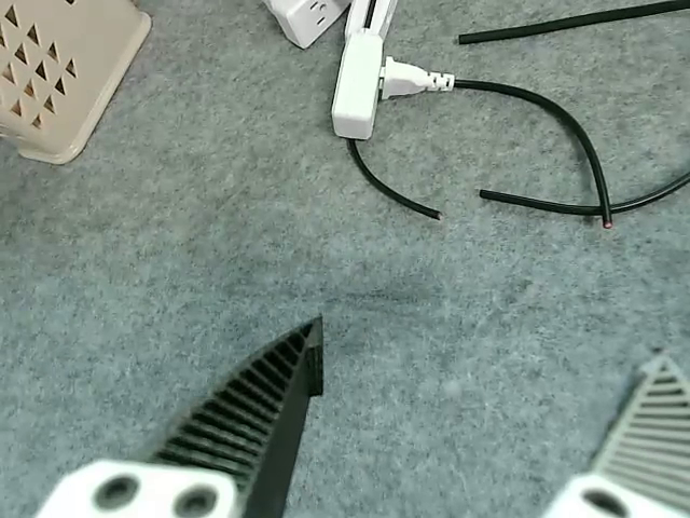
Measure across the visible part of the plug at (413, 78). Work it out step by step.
Real span ≈ 3.8 cm
Edge pixels: (383, 78), (454, 78)
Span in pixels = 454 - 383 = 71 px
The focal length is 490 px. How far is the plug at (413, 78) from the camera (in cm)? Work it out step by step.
Depth = focal length · real span / span in pixels = 490 · 3.8 / 71 = 26.2 cm
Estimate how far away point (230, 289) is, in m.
0.264
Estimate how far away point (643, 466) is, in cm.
7.8
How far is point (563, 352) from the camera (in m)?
0.198
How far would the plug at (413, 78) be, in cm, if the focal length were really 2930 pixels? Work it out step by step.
Depth = focal length · real span / span in pixels = 2930 · 3.8 / 71 = 156.8 cm
